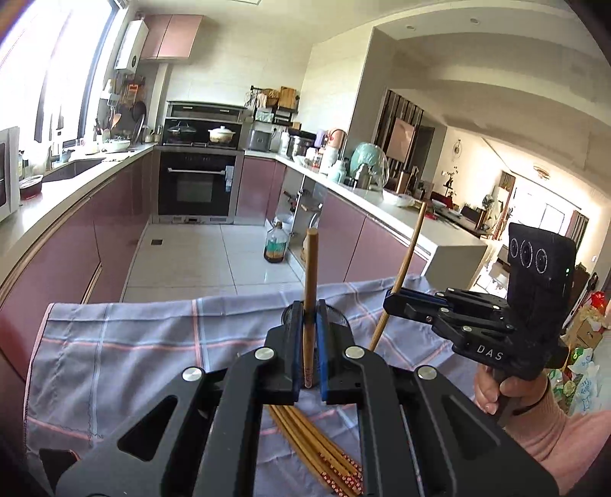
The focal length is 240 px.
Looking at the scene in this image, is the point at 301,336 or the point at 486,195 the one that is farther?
the point at 486,195

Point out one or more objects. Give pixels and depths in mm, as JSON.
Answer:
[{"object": "desk", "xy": [134, 344], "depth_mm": 255}]

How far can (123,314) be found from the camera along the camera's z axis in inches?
11.39

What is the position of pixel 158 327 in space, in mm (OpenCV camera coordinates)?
(-235, 126, 301)

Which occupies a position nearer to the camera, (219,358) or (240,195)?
(219,358)

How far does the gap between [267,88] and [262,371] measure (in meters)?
2.968

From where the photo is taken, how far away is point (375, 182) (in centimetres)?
170.9

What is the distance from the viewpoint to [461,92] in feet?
6.773

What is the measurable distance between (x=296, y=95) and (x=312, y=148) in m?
1.140

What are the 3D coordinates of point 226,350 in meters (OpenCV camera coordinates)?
(-0.121, 0.154, 0.312)

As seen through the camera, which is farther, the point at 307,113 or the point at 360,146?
the point at 307,113

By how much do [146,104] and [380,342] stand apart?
2924 mm

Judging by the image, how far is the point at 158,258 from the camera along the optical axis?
1587 millimetres

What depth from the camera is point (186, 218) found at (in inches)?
85.69

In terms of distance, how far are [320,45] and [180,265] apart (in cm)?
281.3

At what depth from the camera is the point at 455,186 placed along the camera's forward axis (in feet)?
14.344

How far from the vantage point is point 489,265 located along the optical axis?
3.562 metres

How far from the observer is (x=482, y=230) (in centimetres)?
210.5
